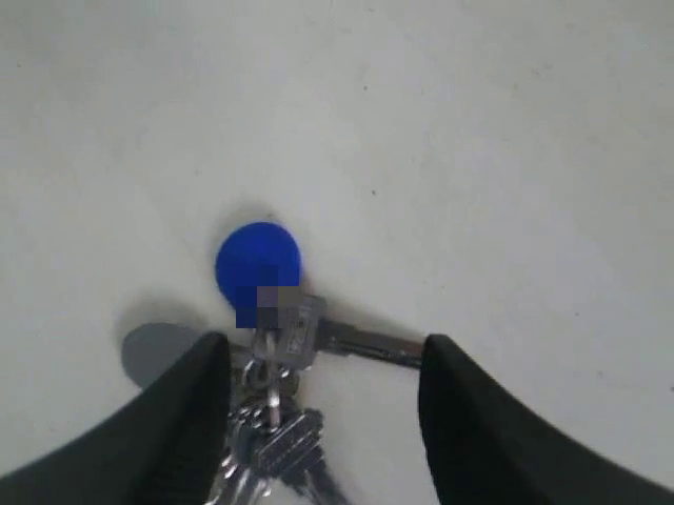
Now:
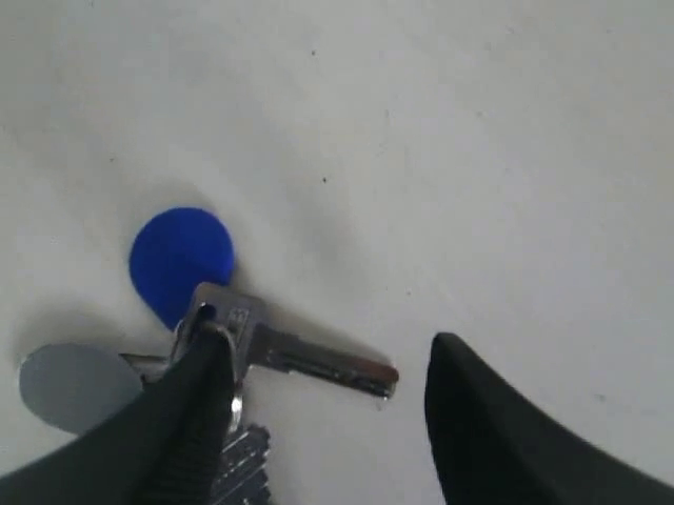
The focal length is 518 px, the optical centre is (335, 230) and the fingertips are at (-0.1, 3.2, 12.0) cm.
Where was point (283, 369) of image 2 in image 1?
[343, 354]
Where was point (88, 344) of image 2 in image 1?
[178, 323]
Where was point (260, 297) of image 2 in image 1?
[323, 295]
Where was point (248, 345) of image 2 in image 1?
[313, 335]
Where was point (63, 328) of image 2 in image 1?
[158, 311]
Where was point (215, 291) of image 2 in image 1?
[284, 294]
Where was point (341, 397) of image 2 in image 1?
[391, 374]
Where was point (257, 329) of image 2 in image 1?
[320, 322]
